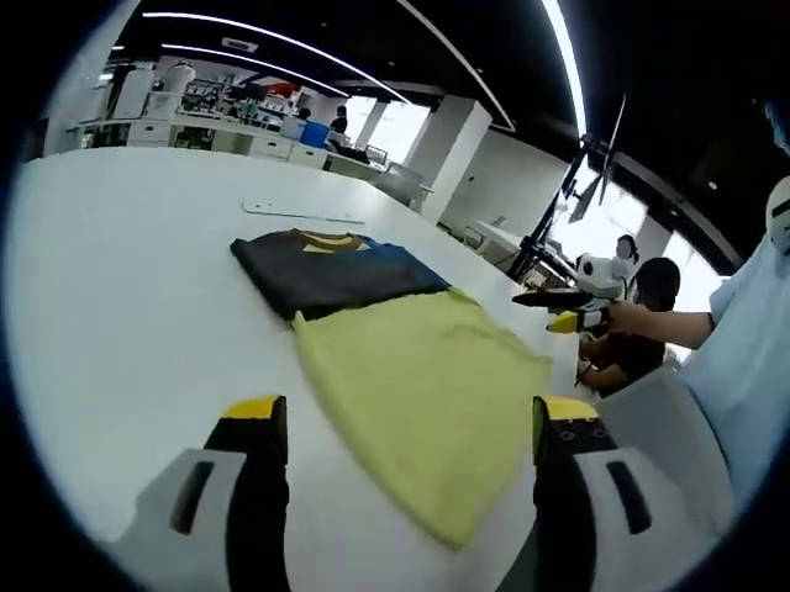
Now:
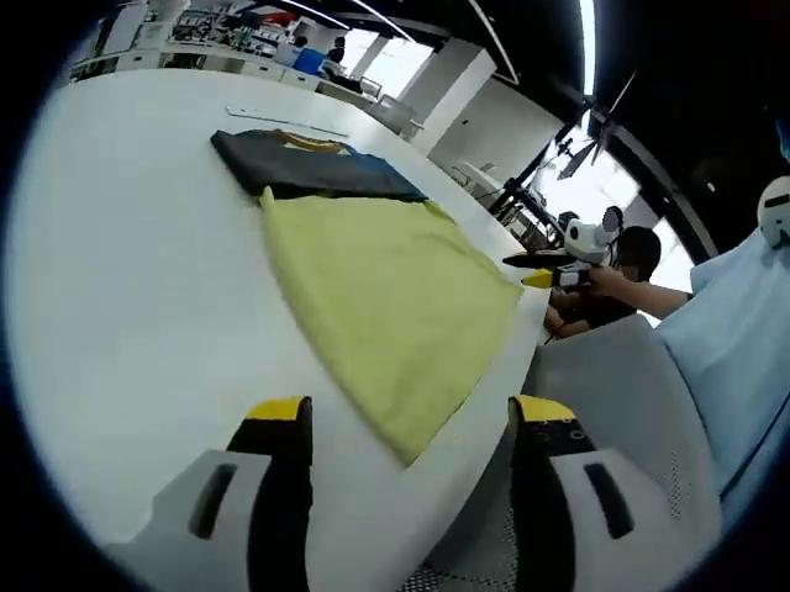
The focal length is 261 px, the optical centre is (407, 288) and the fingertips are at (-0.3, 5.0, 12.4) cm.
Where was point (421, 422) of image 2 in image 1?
[463, 512]
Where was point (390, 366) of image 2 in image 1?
[432, 471]
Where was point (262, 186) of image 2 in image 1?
[293, 310]
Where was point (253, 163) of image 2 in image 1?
[281, 282]
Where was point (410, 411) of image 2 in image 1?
[453, 505]
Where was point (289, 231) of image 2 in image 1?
[326, 358]
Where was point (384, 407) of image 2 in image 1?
[428, 504]
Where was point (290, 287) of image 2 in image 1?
[331, 409]
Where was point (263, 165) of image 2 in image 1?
[291, 284]
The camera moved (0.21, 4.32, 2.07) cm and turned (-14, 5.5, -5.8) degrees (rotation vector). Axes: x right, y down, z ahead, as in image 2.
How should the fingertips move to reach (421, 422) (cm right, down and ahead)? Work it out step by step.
Match in image 1: (463, 512)
Lens distortion: too large to triangulate
Estimated depth: about 14.8 cm
Right of the camera: about 0.9 cm
Down from the camera: about 8.4 cm
Offset = (right, down, depth) - fingertips = (0.9, 8.4, 14.8) - (-0.3, 5.0, 12.4) = (1.2, 3.4, 2.4) cm
Would closing now pinch that exact spot? no
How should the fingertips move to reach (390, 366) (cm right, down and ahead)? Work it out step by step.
Match in image 1: (432, 471)
Lens distortion: too large to triangulate
Estimated depth: about 16.6 cm
Right of the camera: about -1.1 cm
Down from the camera: about 5.2 cm
Offset = (right, down, depth) - fingertips = (-1.1, 5.2, 16.6) - (-0.3, 5.0, 12.4) = (-0.8, 0.2, 4.2) cm
Would closing now pinch that exact spot? no
